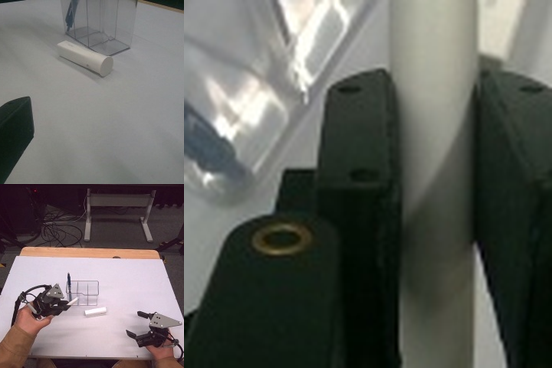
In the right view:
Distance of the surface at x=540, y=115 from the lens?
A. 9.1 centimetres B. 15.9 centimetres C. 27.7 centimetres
A
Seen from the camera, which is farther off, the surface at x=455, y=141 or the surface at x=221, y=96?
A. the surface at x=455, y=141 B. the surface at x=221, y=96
B
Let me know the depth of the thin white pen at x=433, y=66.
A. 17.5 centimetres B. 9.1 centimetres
B
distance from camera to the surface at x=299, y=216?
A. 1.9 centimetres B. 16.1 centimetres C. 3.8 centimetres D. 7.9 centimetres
D
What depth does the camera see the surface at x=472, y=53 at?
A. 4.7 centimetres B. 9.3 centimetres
B
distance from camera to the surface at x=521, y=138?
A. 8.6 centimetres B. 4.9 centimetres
A
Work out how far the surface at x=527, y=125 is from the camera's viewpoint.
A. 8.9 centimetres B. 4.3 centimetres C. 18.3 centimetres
A
